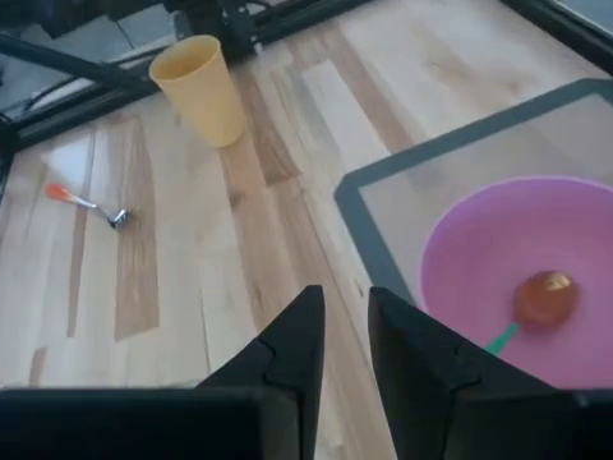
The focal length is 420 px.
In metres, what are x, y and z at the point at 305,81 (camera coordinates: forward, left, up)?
(0.544, 0.001, 0.194)

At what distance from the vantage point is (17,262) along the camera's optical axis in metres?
0.487

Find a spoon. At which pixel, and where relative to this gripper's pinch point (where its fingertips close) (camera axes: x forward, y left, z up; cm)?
(537, 304), offset (16.5, -14.2, -3.0)

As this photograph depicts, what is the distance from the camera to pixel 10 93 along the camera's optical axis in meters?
0.654

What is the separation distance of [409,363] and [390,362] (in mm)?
12

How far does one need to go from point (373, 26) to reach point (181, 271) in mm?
424

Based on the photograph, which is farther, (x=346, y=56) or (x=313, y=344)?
(x=346, y=56)

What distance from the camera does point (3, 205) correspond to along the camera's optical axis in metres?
0.566

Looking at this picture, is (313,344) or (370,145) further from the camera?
(370,145)

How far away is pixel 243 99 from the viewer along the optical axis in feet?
1.839

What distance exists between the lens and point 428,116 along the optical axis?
17.47 inches

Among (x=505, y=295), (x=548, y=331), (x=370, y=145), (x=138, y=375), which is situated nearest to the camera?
(x=548, y=331)

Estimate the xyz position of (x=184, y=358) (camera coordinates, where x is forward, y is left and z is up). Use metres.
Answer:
(0.352, 0.103, -0.109)

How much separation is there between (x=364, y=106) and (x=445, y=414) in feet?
1.492

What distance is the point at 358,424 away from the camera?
28.5 cm

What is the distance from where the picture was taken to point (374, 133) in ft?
1.477

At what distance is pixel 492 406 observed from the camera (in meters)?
0.049

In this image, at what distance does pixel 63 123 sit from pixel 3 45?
123mm
